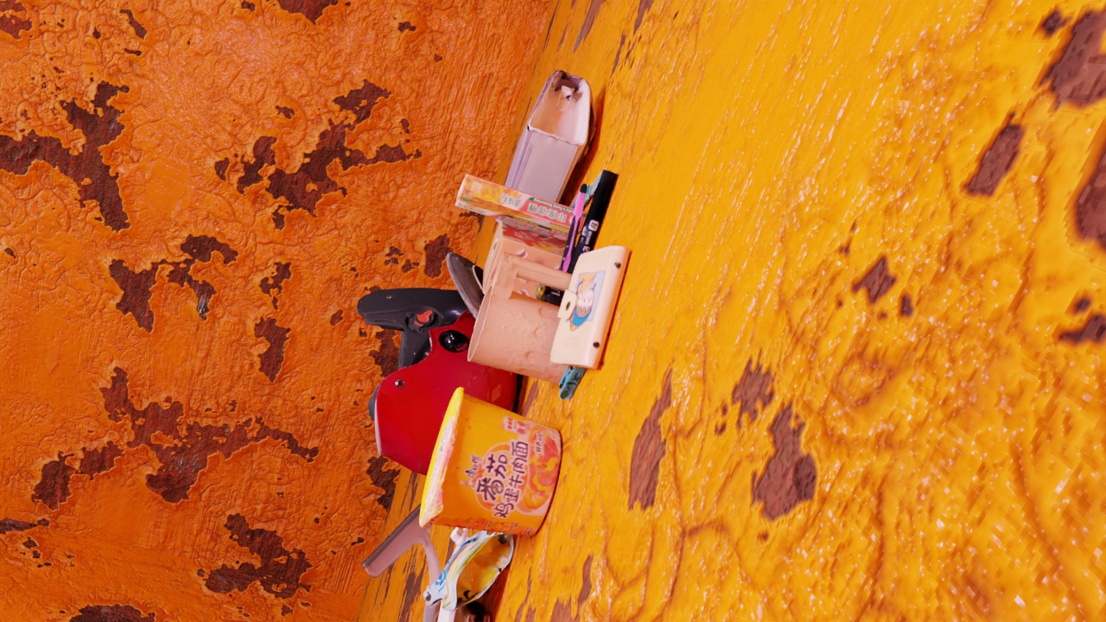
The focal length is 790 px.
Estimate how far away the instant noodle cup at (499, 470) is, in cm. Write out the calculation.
Edges: (461, 387), (423, 526)
Physical size ≈ 14.0 cm
Size in pixels = √((461 - 423)² + (526 - 387)²) = 144 px
Distance from the camera = focal length · physical size / size in pixels = 790 · 14.0 / 144 = 76.8 cm
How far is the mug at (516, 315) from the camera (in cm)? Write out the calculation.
Edges: (541, 264), (512, 372)
Physical size ≈ 11.6 cm
Size in pixels = √((541 - 512)² + (372 - 264)²) = 112 px
Distance from the camera = focal length · physical size / size in pixels = 790 · 11.6 / 112 = 81.8 cm
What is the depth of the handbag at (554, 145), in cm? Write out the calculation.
Edges: (580, 77), (535, 197)
Physical size ≈ 18.3 cm
Size in pixels = √((580 - 535)² + (197 - 77)²) = 128 px
Distance from the camera = focal length · physical size / size in pixels = 790 · 18.3 / 128 = 112.9 cm
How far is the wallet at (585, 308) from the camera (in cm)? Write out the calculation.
Edges: (603, 247), (572, 366)
Physical size ≈ 11.6 cm
Size in pixels = √((603 - 572)² + (366 - 247)²) = 123 px
Distance from the camera = focal length · physical size / size in pixels = 790 · 11.6 / 123 = 74.5 cm
